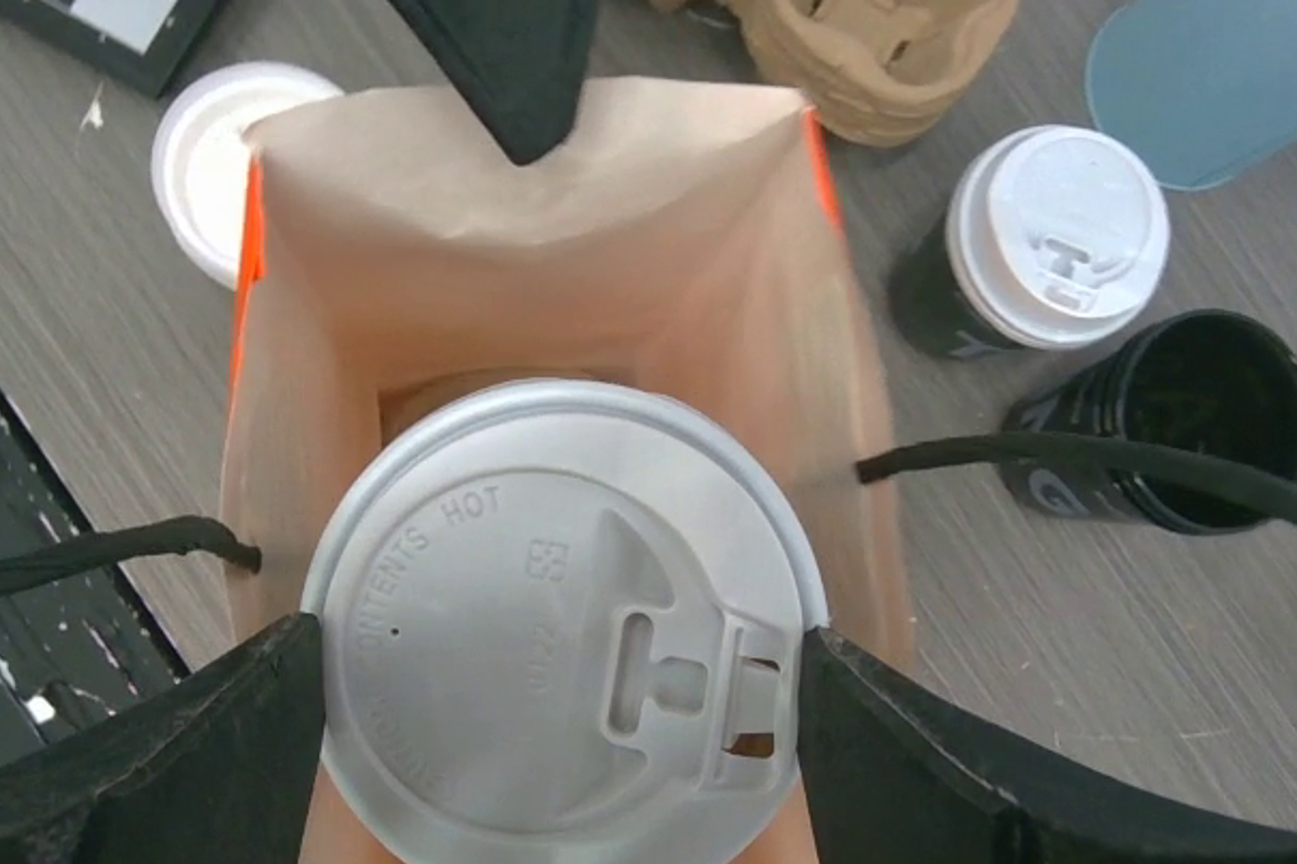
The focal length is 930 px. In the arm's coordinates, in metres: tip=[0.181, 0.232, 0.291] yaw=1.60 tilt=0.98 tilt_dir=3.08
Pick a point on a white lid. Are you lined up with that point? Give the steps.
White lid: pixel (567, 588)
Going straight down, the gripper lands at: (559, 638)
Gap right in the picture ≈ 0.000 m
Gap up in the picture ≈ 0.007 m
Picture right, in the arm's axes = (cos(yaw), sin(yaw)) = (cos(1.60), sin(1.60)) = (-0.029, 1.000)
Picture up, in the arm's axes = (-sin(yaw), cos(yaw)) = (-1.000, -0.029)
Move = gap right × picture right + gap up × picture up = 0.000 × (-0.029, 1.000) + 0.007 × (-1.000, -0.029) = (-0.007, 0.000) m
Goal = tip + move = (0.181, 0.232) + (-0.007, 0.000) = (0.174, 0.232) m
Length of the move = √((-0.007)² + 0.000²) = 0.007 m
Lined up (within 0.02 m)? 0.007 < 0.02, so yes
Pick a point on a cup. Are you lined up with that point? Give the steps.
Cup: pixel (1034, 266)
Going straight down, the gripper lands at: (559, 638)
Gap right in the picture ≈ 0.203 m
Gap up in the picture ≈ 0.136 m
Picture right, in the arm's axes = (cos(yaw), sin(yaw)) = (cos(1.60), sin(1.60)) = (-0.029, 1.000)
Picture up, in the arm's axes = (-sin(yaw), cos(yaw)) = (-1.000, -0.029)
Move = gap right × picture right + gap up × picture up = 0.203 × (-0.029, 1.000) + 0.136 × (-1.000, -0.029) = (-0.142, 0.199) m
Goal = tip + move = (0.181, 0.232) + (-0.142, 0.199) = (0.039, 0.431) m
Length of the move = √((-0.142)² + 0.199²) = 0.244 m
Lined up (within 0.02 m)? 0.244 ≥ 0.02, so no
